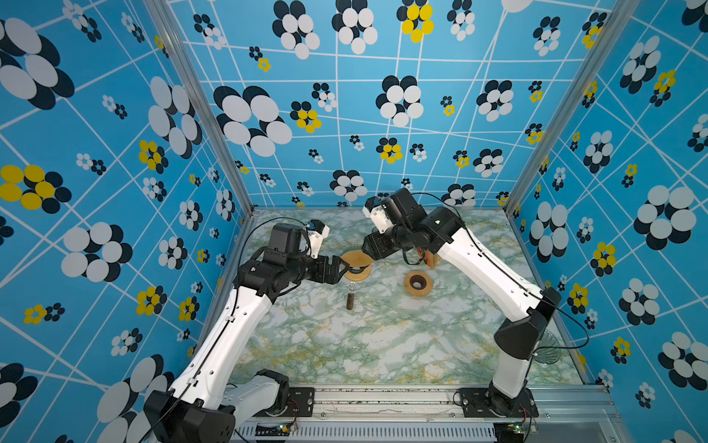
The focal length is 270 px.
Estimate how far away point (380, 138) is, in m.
1.01
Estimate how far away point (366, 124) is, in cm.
97.4
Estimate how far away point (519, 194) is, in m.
1.16
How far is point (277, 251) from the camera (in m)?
0.55
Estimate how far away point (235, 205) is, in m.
1.16
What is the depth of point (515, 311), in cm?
45.9
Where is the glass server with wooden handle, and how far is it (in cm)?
(350, 296), 87.6 cm
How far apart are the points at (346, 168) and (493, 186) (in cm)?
64.4
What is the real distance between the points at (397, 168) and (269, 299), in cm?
79.3
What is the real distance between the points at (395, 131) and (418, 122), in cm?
8.5
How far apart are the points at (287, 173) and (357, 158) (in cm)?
30.1
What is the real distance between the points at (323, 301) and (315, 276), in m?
0.34
